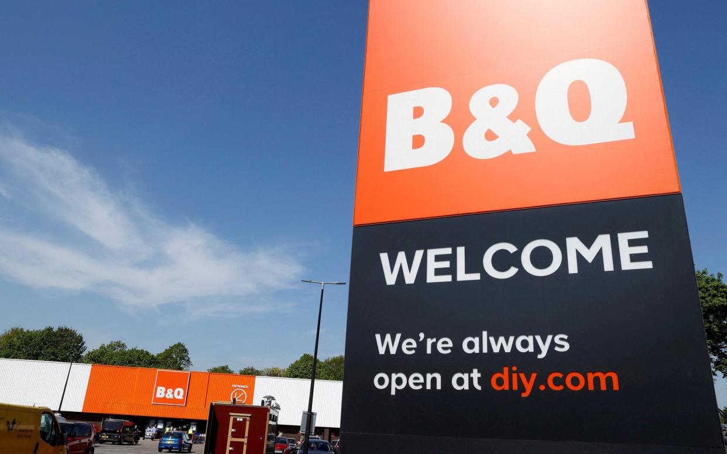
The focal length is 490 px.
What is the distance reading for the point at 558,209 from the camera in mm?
5207

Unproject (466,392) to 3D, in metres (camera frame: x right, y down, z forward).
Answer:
(1.04, 1.67, 4.99)

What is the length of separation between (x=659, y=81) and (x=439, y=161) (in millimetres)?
2448

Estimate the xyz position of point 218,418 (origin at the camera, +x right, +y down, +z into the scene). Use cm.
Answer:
(-476, 628, 1625)

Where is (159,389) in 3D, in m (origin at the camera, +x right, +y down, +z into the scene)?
(-19.61, 15.67, 47.56)

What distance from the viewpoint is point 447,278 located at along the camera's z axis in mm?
5516

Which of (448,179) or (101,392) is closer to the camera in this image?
(448,179)

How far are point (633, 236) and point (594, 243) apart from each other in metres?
0.35

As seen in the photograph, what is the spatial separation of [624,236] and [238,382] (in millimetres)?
50049

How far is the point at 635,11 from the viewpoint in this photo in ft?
18.3

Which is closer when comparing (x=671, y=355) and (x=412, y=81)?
(x=671, y=355)

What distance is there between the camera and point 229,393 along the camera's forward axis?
48969mm

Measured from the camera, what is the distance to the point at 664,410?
4.21 meters

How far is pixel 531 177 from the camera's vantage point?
18.1 ft

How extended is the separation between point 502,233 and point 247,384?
48540mm

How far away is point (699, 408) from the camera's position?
13.5 feet

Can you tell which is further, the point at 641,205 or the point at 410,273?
the point at 410,273

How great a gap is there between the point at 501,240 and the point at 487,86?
6.49 ft

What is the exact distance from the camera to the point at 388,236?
19.7ft

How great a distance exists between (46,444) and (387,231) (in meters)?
12.9

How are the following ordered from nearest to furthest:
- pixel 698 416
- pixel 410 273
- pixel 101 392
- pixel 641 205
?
pixel 698 416, pixel 641 205, pixel 410 273, pixel 101 392

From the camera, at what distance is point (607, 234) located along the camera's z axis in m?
4.95

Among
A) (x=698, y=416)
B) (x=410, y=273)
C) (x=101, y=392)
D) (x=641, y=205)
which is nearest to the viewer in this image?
(x=698, y=416)
